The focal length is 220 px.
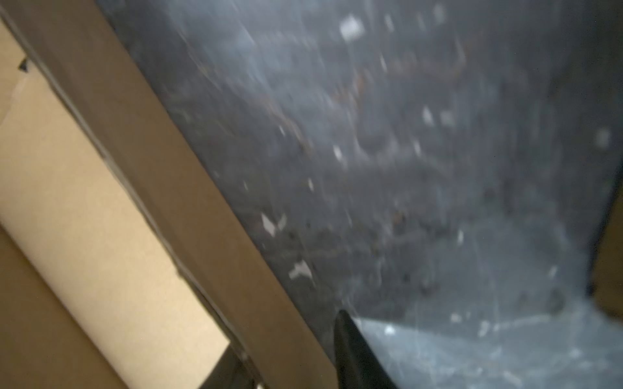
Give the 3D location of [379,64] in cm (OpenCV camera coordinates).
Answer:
(2.7, -4.1, 7.3)

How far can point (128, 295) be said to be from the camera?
0.127 m

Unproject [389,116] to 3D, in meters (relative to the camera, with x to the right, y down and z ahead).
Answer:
(0.032, -0.026, 0.076)

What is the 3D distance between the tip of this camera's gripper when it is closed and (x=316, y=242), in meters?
0.032

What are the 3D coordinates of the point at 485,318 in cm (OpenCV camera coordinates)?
(7.4, 4.5, 8.5)

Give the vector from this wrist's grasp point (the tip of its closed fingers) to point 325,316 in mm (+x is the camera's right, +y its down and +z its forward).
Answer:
(14, 4, 9)

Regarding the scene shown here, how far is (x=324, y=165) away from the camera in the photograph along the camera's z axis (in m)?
0.086

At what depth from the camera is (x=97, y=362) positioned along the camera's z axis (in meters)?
0.147

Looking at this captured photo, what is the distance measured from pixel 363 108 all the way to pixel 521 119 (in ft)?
0.156

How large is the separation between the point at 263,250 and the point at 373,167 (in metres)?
0.060

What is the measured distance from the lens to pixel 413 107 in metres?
0.073

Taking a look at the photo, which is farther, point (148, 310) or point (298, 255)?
point (148, 310)

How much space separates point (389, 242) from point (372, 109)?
0.048 metres

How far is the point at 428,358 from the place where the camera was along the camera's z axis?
96 mm

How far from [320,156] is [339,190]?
0.57 inches

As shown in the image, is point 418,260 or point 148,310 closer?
point 418,260

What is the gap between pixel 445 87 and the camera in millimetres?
70

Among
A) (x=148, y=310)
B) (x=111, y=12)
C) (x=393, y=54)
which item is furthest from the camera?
(x=148, y=310)

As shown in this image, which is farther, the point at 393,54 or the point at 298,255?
the point at 298,255

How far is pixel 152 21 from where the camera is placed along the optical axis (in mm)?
88

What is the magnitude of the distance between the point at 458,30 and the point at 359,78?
0.030 m

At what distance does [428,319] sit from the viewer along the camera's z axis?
0.091 m

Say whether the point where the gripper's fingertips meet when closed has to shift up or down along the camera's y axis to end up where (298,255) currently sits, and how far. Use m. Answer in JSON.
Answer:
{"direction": "up", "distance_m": 0.025}

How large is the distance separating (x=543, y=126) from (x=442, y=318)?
73 millimetres

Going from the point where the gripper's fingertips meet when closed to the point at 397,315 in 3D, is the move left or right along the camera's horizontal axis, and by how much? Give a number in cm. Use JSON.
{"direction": "right", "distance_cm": 4.4}

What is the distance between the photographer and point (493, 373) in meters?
0.090

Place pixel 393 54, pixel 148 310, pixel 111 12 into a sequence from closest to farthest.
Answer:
pixel 393 54
pixel 111 12
pixel 148 310
